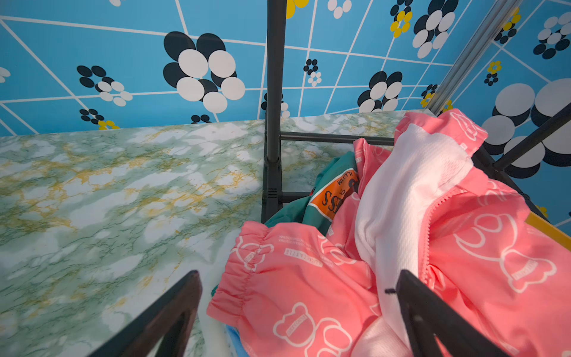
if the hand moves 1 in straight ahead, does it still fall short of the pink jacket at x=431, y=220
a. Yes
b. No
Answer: a.
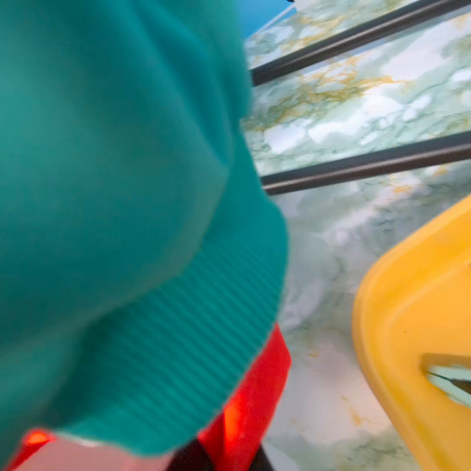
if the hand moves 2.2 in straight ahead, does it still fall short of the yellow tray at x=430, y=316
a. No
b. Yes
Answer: b.
